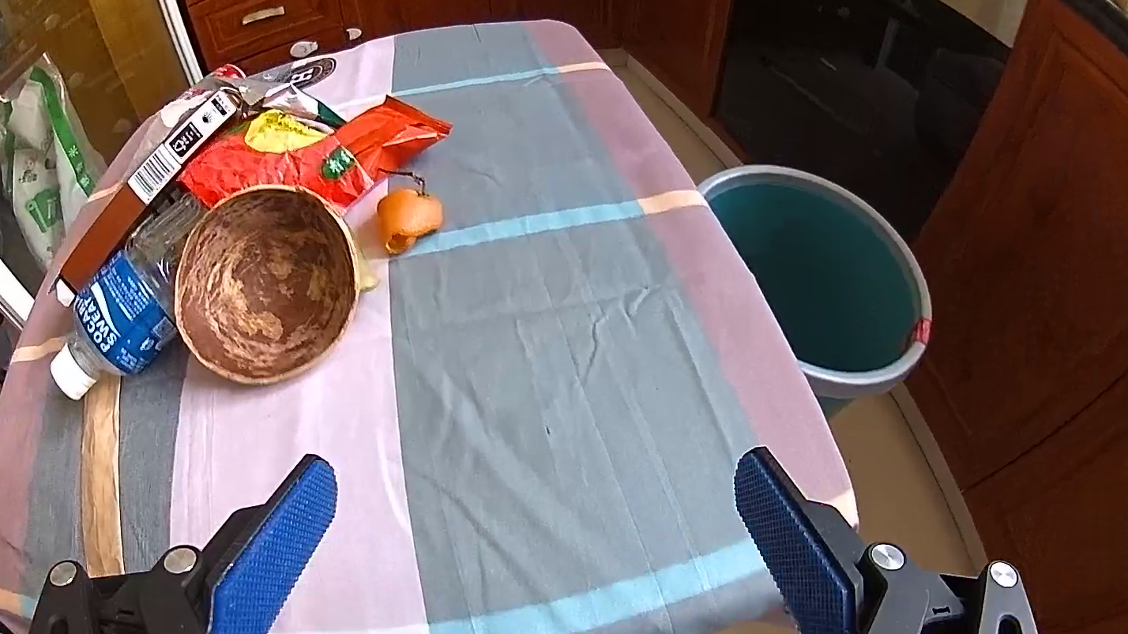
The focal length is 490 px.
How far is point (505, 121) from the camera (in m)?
0.36
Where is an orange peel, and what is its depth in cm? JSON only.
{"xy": [409, 215], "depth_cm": 26.7}
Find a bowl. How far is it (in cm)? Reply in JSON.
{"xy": [267, 286], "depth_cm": 24.2}
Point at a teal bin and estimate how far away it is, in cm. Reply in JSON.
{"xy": [820, 279], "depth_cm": 45.2}
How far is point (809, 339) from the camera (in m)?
0.50
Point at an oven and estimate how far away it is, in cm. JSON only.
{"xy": [859, 18], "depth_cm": 51.5}
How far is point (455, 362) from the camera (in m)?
0.23
